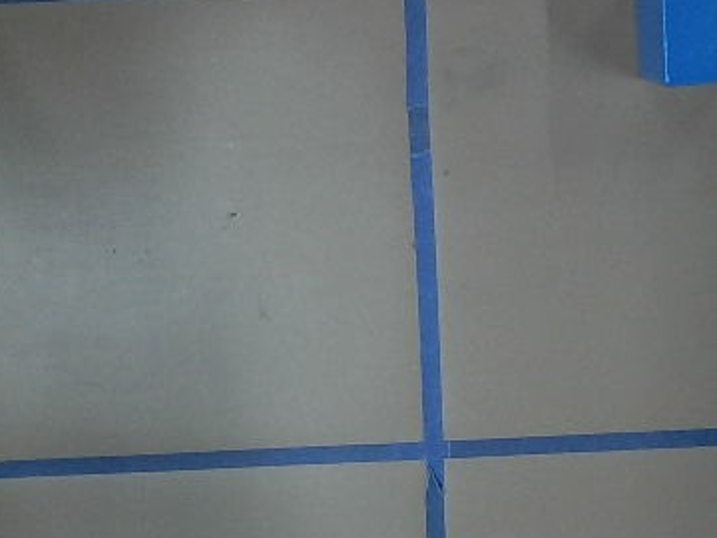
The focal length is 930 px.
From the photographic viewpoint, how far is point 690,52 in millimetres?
376

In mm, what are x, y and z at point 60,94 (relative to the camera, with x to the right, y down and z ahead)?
(-141, -83, 452)

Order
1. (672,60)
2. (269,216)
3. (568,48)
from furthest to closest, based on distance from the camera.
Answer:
(269,216) > (568,48) > (672,60)

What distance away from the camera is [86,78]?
449 mm

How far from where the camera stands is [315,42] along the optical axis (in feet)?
1.43

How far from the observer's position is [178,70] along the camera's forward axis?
1.459 ft

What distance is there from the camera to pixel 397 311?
0.47m

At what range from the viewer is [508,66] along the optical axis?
43.1 cm

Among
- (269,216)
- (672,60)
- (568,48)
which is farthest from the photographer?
(269,216)

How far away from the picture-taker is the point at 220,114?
448mm

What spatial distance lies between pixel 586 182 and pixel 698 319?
0.09 m

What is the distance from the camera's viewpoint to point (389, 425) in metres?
0.48

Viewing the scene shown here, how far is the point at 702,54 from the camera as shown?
0.38 m

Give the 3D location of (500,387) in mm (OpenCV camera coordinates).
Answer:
(73, 61, 473)

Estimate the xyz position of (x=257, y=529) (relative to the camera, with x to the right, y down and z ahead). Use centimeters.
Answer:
(-5.3, 13.9, 50.5)

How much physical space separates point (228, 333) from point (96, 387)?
0.245 feet

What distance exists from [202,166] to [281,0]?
88 millimetres

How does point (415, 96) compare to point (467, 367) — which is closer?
point (415, 96)

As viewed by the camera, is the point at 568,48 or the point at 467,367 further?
the point at 467,367

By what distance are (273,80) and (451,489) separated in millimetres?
229

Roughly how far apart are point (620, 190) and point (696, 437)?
13.8 centimetres

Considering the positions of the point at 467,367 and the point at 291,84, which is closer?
the point at 291,84

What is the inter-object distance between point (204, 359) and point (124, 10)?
0.17 metres
